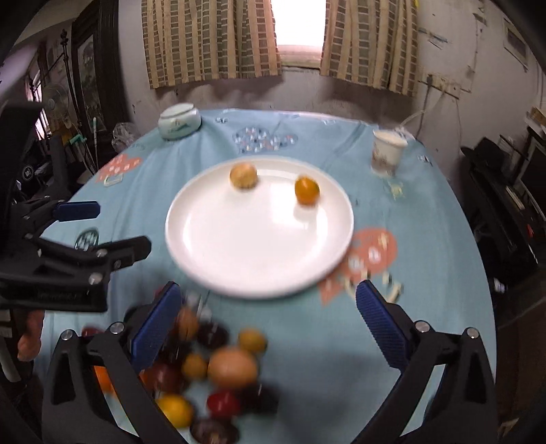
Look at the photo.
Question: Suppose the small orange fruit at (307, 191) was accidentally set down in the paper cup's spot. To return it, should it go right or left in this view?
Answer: Left

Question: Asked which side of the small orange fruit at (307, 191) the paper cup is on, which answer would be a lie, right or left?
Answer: Left

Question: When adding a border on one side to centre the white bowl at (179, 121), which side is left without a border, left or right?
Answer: Right

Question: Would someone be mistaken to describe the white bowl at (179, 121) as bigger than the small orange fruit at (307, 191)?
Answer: No

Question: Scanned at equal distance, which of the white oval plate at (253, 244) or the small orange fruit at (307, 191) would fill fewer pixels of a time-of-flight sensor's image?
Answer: The small orange fruit

